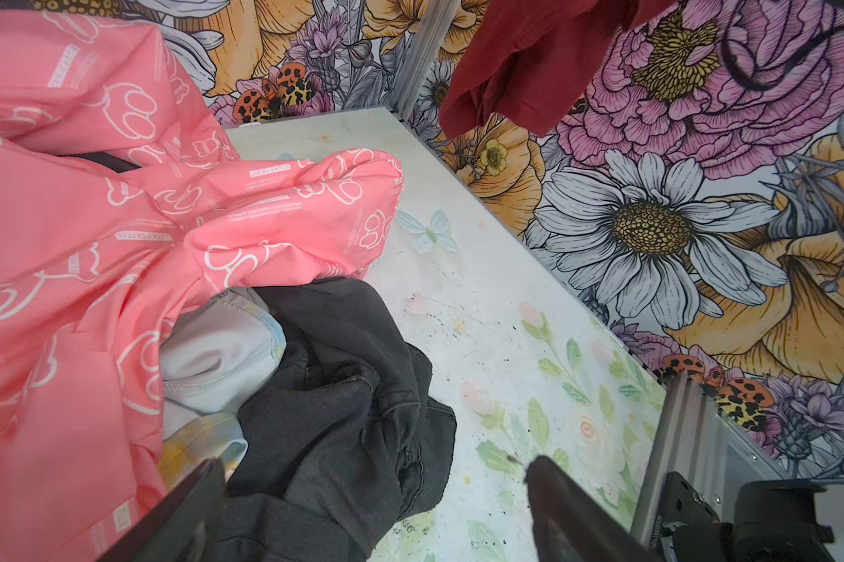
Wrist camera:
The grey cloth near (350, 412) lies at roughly 27.2 cm from the camera.
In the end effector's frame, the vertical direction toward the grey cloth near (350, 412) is down.
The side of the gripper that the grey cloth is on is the left.
